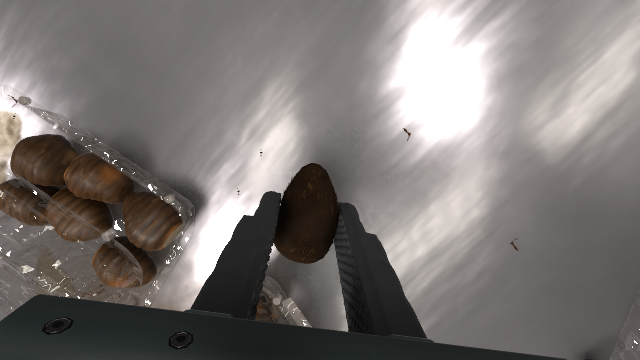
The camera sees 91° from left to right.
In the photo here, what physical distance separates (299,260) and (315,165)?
0.059 meters

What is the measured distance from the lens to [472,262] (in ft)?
0.806

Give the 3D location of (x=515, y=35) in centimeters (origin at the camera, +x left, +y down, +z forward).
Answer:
(-13.2, -9.8, 21.2)

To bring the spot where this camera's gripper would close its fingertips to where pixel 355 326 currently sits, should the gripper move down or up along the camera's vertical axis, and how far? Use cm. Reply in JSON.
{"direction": "down", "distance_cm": 3.1}

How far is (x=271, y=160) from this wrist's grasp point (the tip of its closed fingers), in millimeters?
65

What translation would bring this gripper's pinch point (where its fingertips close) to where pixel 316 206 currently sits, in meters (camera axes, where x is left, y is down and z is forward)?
(-0.006, -0.007, -0.024)

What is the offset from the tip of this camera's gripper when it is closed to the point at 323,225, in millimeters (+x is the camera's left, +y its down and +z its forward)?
(-10, 5, -20)

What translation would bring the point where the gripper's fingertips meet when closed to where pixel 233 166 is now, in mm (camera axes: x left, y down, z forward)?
(62, -34, 48)

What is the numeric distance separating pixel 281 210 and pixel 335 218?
33mm

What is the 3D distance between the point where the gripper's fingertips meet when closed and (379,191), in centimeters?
6.7

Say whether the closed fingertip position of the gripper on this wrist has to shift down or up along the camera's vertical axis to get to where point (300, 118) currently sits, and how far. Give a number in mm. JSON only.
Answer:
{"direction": "up", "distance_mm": 70}

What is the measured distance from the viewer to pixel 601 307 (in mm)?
240

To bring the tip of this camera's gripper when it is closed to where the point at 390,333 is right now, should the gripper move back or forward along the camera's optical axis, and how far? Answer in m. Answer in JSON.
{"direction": "back", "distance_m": 0.115}

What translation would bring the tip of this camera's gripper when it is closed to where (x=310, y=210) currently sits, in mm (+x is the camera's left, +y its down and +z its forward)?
(-3, -5, -25)

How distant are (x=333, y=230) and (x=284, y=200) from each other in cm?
3.5

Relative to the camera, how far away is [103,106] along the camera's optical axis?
0.848 ft

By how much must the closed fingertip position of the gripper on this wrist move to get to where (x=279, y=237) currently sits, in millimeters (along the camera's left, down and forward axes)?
(16, 12, -17)

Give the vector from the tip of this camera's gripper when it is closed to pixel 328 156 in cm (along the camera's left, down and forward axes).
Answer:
(-1.5, -4.1, 3.7)

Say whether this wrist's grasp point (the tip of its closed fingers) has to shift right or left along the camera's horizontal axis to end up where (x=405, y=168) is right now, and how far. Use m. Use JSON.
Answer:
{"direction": "right", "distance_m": 0.073}

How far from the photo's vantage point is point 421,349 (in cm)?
7.4
